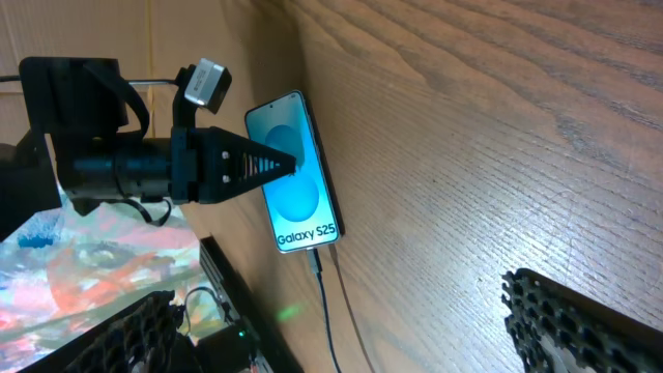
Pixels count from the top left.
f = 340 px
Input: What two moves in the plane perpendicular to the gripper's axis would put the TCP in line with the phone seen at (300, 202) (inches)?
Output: left: 1.1 in / down: 3.1 in
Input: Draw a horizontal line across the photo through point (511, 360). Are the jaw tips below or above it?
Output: above
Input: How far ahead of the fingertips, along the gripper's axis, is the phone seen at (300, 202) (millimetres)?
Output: roughly 214 mm
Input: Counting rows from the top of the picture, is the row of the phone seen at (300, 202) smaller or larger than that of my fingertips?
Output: smaller
